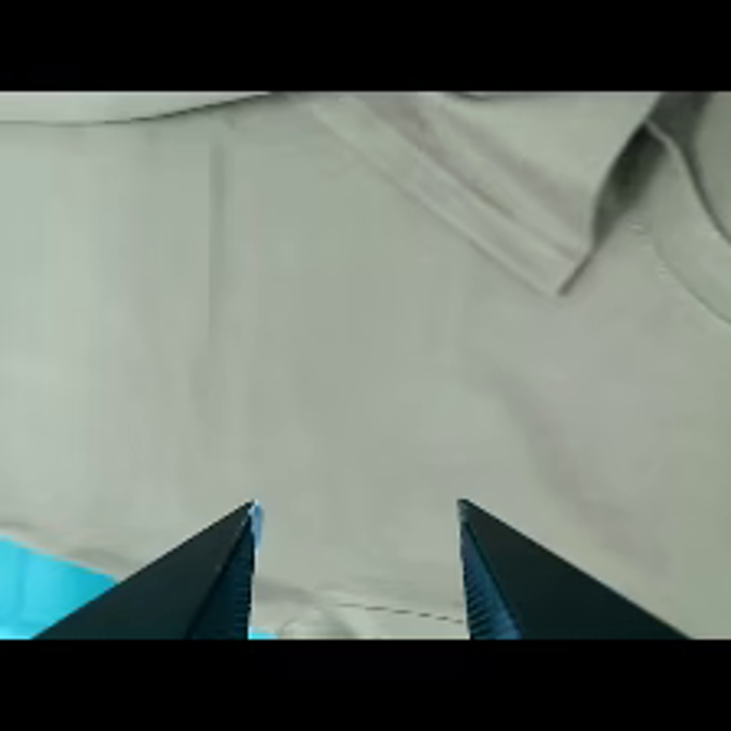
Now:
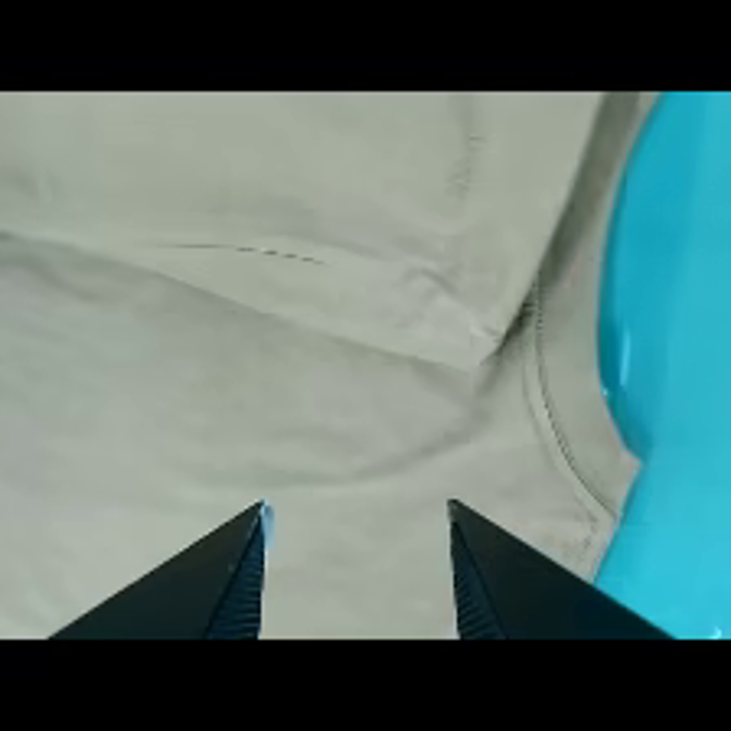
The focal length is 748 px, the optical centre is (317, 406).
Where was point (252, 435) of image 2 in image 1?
hidden
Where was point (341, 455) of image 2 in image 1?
hidden
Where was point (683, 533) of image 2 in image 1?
out of view
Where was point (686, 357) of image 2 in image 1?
out of view
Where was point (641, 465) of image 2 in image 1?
out of view
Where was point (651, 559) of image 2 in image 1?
out of view
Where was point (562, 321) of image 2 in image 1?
out of view
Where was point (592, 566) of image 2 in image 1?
out of view
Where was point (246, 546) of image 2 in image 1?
on the gripper
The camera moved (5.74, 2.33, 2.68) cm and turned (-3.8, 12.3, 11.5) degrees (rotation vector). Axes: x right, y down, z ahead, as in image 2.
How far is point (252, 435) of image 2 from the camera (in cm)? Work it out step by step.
In image 1: hidden, so can't triangulate
Depth: about 34.3 cm
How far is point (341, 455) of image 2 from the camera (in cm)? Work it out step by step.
In image 1: hidden, so can't triangulate
Depth: about 33.5 cm
